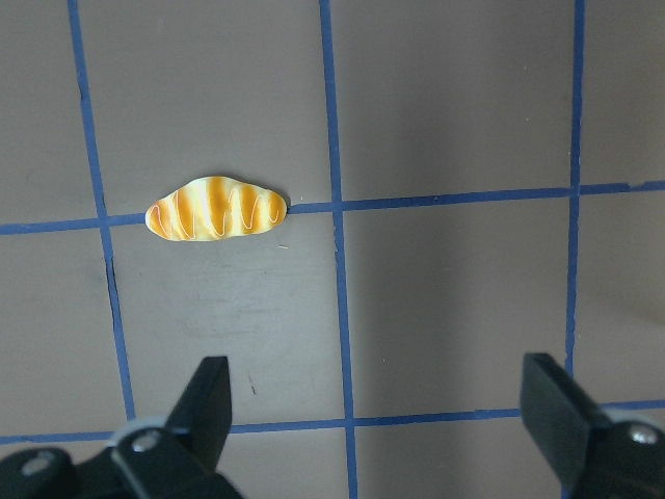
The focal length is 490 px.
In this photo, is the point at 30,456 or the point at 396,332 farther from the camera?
the point at 396,332

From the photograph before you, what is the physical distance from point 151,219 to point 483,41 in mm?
359

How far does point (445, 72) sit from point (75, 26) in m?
0.354

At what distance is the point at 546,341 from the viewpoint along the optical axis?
51.4 centimetres

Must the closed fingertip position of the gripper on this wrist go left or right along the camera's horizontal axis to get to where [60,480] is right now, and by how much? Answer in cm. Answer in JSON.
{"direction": "left", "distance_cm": 6.3}

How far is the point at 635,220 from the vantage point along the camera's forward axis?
48.9cm

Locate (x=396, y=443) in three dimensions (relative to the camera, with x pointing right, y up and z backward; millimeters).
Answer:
(61, -216, -537)

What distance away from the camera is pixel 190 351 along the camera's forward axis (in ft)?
1.702

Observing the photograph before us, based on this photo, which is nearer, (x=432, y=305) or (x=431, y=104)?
(x=431, y=104)

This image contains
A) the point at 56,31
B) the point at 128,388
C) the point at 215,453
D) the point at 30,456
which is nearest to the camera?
the point at 30,456

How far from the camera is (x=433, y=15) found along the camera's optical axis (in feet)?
1.496

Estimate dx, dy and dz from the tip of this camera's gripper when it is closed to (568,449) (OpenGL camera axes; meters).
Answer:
(0.042, -0.009, 0.045)

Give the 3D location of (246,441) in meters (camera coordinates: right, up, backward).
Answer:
(-0.104, -0.214, -0.537)

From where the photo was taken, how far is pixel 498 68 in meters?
0.464

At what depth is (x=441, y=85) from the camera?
468 millimetres

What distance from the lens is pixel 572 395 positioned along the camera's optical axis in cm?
11.6

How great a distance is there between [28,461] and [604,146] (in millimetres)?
518

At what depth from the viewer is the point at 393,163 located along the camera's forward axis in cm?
48.1

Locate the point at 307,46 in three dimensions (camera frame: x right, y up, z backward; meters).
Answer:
(-0.032, 0.192, -0.462)

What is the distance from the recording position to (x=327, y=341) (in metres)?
0.516

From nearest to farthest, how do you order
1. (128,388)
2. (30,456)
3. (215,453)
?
(30,456), (215,453), (128,388)

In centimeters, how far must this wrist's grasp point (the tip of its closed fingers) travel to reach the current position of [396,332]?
36.1

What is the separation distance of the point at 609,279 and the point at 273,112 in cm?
38.0

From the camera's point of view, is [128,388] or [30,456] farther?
[128,388]

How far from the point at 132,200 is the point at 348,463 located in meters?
0.365

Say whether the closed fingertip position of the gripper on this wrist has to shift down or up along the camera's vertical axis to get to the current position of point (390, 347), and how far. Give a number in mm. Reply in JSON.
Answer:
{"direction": "down", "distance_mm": 67}
